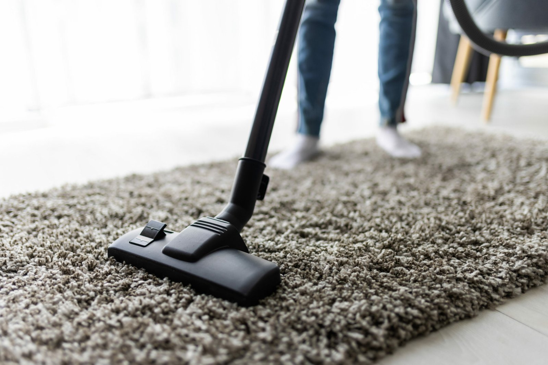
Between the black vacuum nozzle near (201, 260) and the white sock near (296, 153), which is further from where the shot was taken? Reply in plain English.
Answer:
the white sock
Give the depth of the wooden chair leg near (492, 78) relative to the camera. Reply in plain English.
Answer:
Somewhere near 8.0 feet.
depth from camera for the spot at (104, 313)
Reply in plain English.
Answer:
It's about 3.5 feet away.
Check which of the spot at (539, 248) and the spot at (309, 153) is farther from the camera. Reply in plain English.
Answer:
My answer is the spot at (309, 153).
